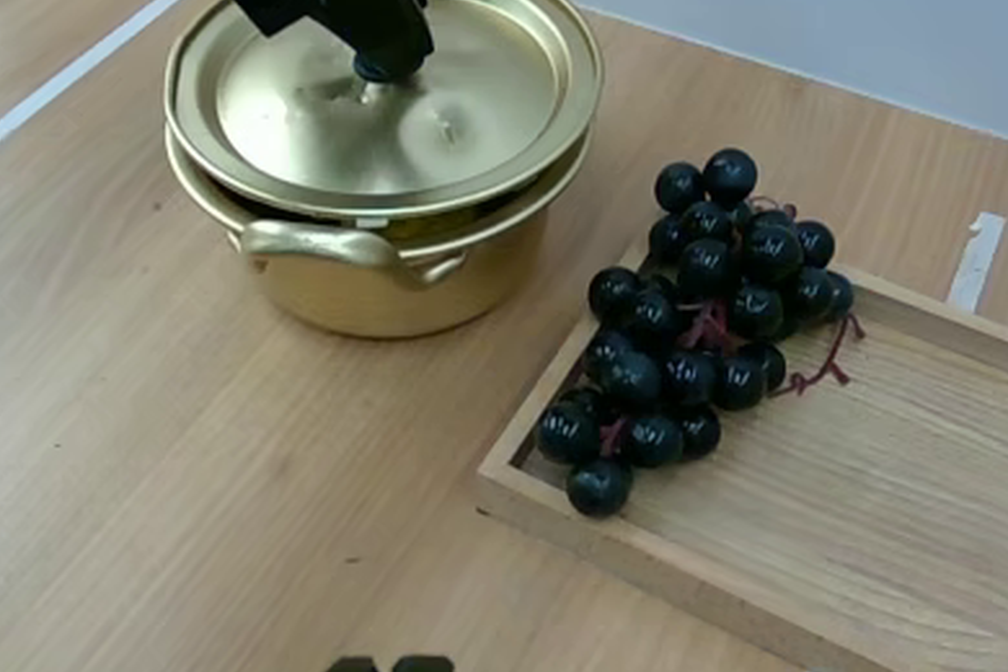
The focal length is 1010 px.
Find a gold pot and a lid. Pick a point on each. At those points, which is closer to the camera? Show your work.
Gold pot: at (345, 257), depth ≈ 32.0 cm
Lid: at (275, 115), depth ≈ 37.9 cm
Comparison: 32.0 < 37.9
Closer to the camera: gold pot
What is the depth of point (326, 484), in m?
0.37
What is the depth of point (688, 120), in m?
0.50
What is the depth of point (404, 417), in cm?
39.0
